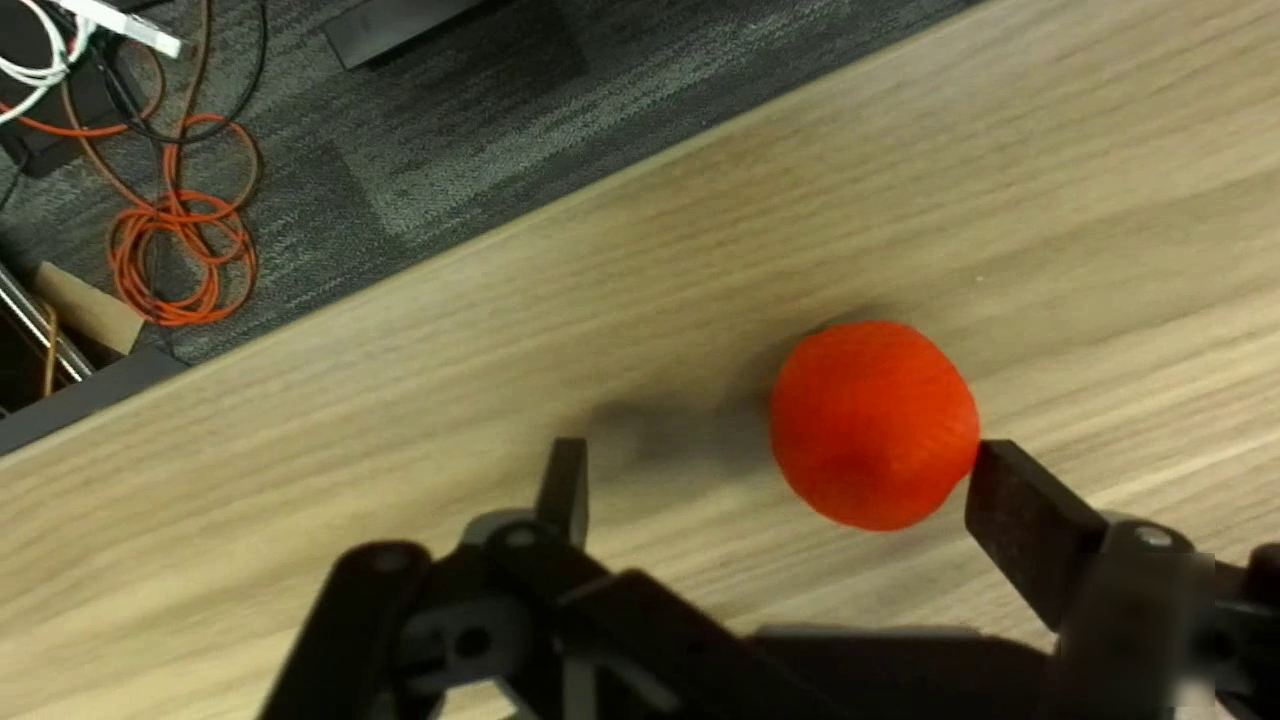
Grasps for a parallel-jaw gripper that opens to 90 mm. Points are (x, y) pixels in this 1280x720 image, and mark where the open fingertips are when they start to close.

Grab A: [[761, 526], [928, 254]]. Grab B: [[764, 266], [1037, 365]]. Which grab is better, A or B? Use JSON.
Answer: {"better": "A", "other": "slips"}

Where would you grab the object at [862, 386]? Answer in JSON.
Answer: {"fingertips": [[739, 484], [976, 317]]}

